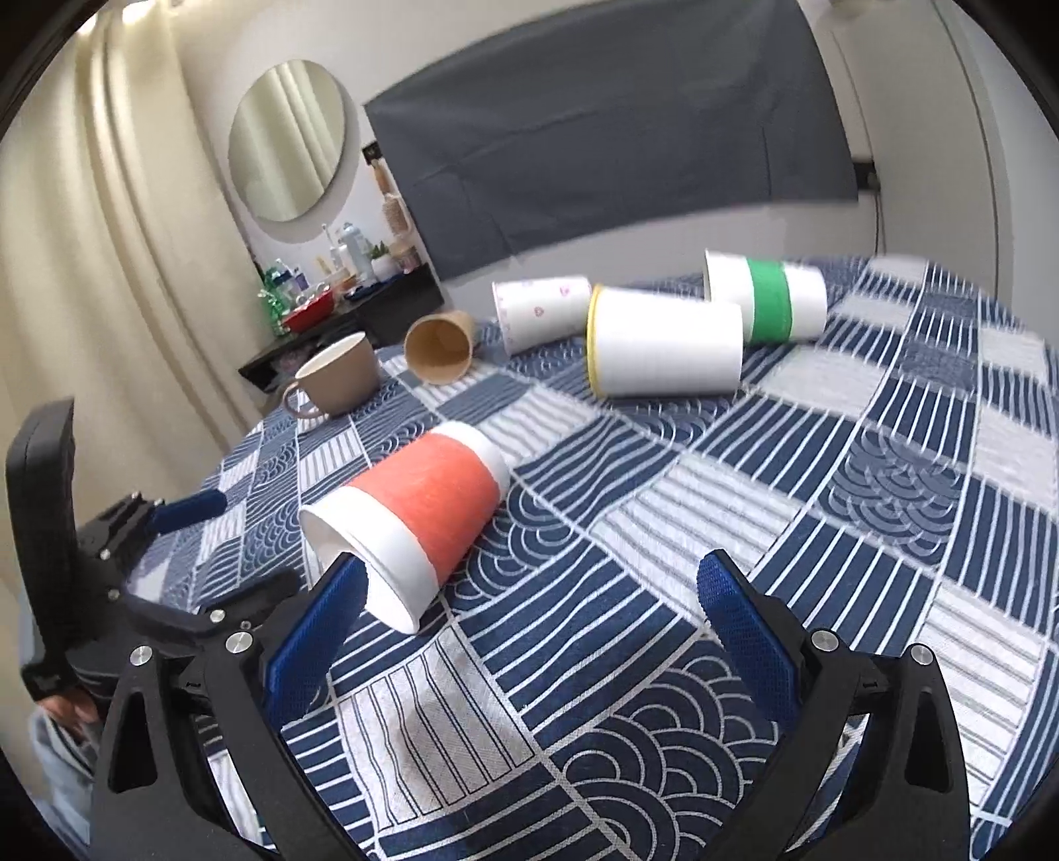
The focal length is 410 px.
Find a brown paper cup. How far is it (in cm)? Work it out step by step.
Location: (439, 342)
Edges: (440, 313), (440, 384)
Apparent span = 384 - 313 = 71 px
True span: about 7.2 cm
Distance from the camera = focal length * true span / apparent span = 410 * 7.2 / 71 = 41.6 cm
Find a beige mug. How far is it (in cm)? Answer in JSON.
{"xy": [339, 378], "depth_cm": 41.2}
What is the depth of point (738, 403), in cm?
22.5
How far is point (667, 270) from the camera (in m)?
0.89
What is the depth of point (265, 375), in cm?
115.3
